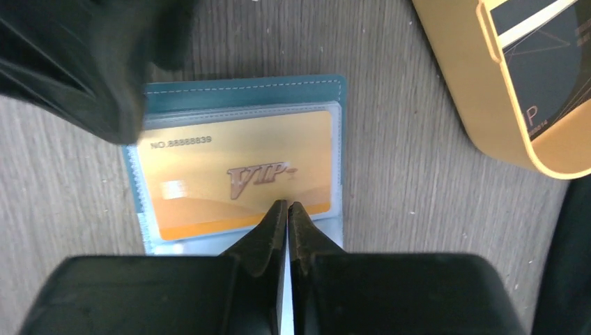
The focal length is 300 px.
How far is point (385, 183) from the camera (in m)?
0.17
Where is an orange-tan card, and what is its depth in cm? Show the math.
Location: (224, 167)
Edges: (147, 186), (331, 165)
Apparent span = √((331 − 147)² + (186 − 165)²) = 185 px
True span ≈ 8.5 cm
Depth = focal length × true span ÷ apparent span = 300 × 8.5 ÷ 185 = 13.8 cm
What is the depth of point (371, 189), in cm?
17.3
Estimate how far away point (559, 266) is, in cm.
21.9
